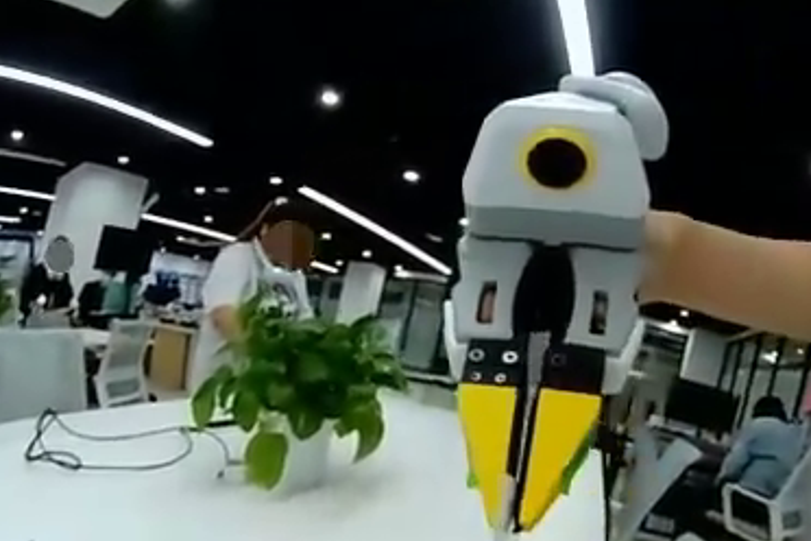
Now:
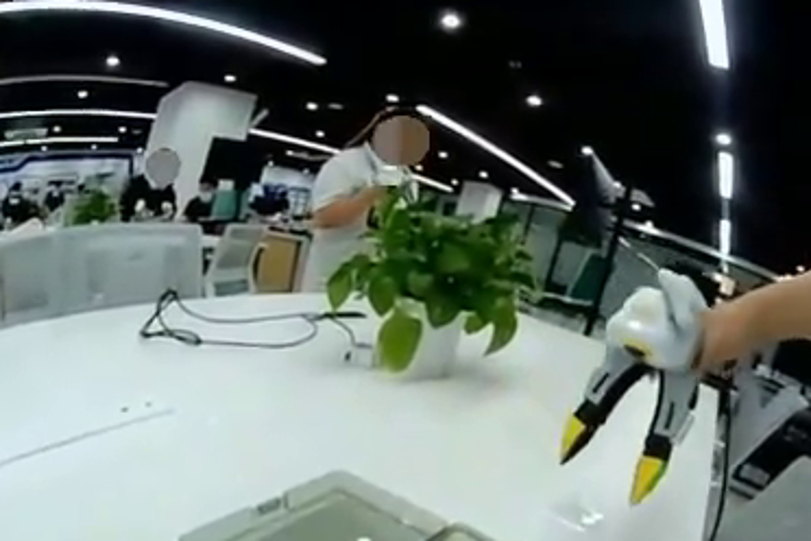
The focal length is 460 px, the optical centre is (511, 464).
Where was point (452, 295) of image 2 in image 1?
[314, 405]
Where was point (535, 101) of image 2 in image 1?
[411, 176]
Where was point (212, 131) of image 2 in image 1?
[104, 219]
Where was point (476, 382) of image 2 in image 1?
[346, 492]
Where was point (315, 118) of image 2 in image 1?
[203, 203]
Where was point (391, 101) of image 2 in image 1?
[275, 184]
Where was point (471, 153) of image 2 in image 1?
[354, 233]
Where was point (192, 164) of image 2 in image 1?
[85, 254]
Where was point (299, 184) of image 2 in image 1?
[190, 271]
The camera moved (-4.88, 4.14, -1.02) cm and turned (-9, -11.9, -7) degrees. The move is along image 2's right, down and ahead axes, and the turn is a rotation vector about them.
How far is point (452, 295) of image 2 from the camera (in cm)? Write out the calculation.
In image 1: (314, 405)
Lens distortion: too large to triangulate
Estimated depth ~ 67.7 cm
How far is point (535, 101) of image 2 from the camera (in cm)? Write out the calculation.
In image 1: (411, 176)
Lens distortion: too large to triangulate
Estimated depth ~ 346.2 cm
